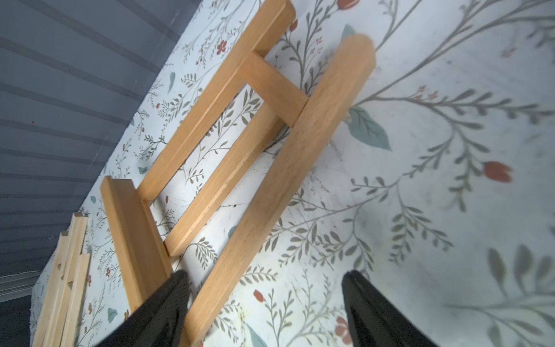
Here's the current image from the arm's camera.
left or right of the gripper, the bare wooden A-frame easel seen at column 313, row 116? right
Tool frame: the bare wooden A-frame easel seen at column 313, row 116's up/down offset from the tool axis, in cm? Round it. 7 up
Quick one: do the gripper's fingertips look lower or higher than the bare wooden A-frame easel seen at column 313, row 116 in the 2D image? lower
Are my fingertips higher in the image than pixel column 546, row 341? yes
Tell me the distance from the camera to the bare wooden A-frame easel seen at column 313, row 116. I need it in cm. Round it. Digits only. 11
